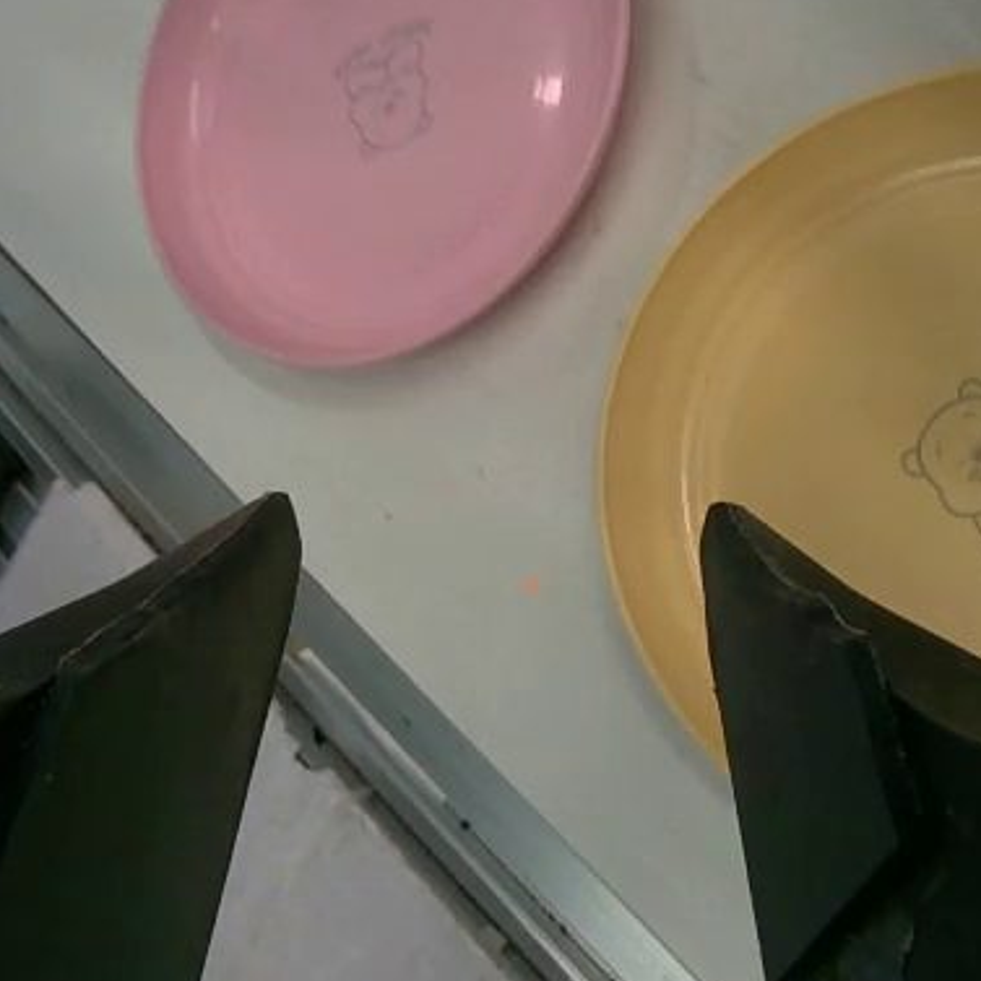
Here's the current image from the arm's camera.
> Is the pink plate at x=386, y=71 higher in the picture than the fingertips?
Yes
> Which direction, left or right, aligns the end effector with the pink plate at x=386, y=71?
Left
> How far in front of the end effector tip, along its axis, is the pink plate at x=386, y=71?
24.1 centimetres
